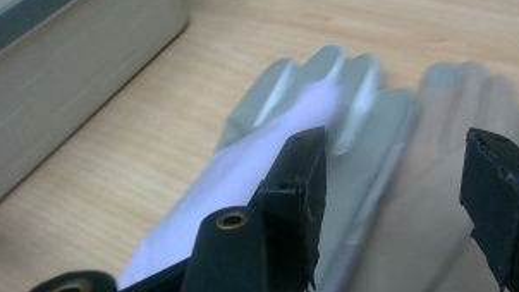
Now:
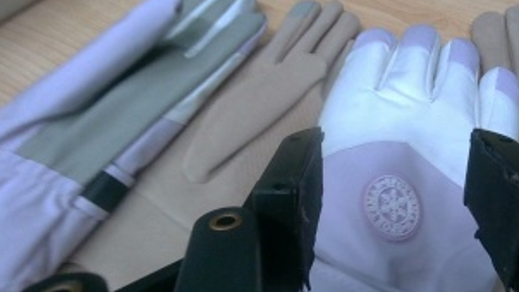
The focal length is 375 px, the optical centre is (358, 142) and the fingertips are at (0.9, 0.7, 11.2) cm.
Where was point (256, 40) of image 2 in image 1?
[411, 123]
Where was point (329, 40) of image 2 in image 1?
[495, 112]
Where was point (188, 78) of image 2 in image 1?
[356, 186]
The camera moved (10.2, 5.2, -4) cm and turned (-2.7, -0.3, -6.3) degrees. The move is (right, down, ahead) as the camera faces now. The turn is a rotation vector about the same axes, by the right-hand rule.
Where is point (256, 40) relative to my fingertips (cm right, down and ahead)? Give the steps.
In image 1: (411, 123)
Lens distortion: small
With the camera's turn undone = (411, 123) rotated by (2.7, 0.3, 6.3) degrees = (416, 111)
Parallax in x = 416 - 256 = 160 px
Pixels from centre = 416 - 358 = 58 px
Depth = (focal length * move right - pixels from centre * move ahead) / parallax = (375 * 10.2 - 58 * (-4)) / 160 = (3825 - (-232)) / 160 = 4057 / 160 = 25.4 cm
Right of the camera = (x - centre x) * depth / focal length = (256 - 358) * 25.4 / 375 = -6.9 cm
Down from the camera = (y - centre y) * depth / focal length = (40 - 142) * 25.4 / 375 = -6.9 cm
Offset = (right, down, depth) - fingertips = (-6.9, -6.9, 25.4) - (0.9, 0.7, 11.2) = (-7.8, -7.6, 14.2) cm
Would closing now pinch that exact spot? no
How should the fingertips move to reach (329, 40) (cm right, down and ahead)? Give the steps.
In image 1: (495, 112)
Lens distortion: small
With the camera's turn undone = (495, 112) rotated by (2.7, 0.3, 6.3) degrees = (501, 110)
Parallax in x = 501 - 329 = 172 px
Pixels from centre = 501 - 358 = 143 px
Depth = (focal length * move right - pixels from centre * move ahead) / parallax = (375 * 10.2 - 143 * (-4)) / 172 = (3825 - (-572)) / 172 = 4397 / 172 = 25.6 cm
Right of the camera = (x - centre x) * depth / focal length = (329 - 358) * 25.6 / 375 = -2.0 cm
Down from the camera = (y - centre y) * depth / focal length = (40 - 142) * 25.6 / 375 = -7.0 cm
Offset = (right, down, depth) - fingertips = (-2.0, -7.0, 25.6) - (0.9, 0.7, 11.2) = (-2.9, -7.7, 14.4) cm
Would closing now pinch that exact spot? no
